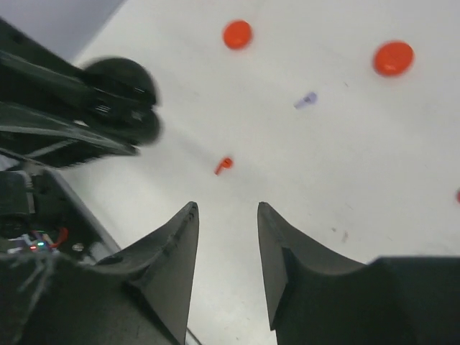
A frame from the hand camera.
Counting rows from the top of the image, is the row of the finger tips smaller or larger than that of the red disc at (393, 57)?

larger

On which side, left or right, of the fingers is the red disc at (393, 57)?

right

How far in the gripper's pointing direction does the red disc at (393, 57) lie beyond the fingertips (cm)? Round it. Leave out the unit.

28

